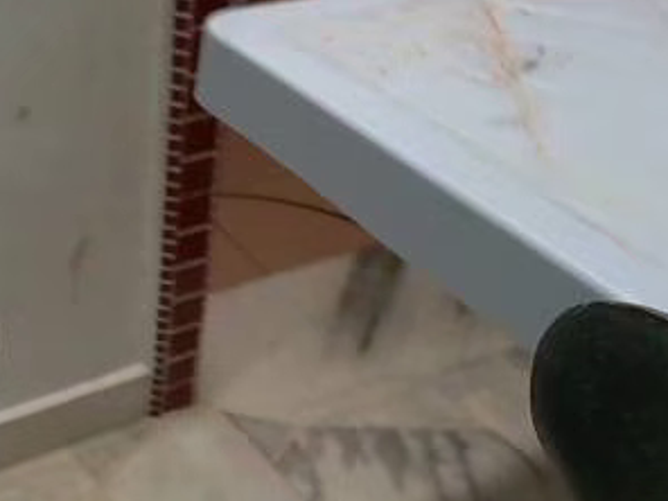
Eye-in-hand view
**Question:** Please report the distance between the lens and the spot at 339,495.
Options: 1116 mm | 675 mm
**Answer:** 1116 mm

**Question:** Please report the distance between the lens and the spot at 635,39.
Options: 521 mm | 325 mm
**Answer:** 521 mm

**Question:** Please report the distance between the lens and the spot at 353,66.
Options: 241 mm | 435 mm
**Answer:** 435 mm

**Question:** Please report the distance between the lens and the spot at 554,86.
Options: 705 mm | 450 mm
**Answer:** 450 mm

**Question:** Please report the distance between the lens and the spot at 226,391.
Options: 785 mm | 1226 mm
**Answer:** 1226 mm

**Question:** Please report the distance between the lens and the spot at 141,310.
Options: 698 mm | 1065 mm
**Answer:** 1065 mm

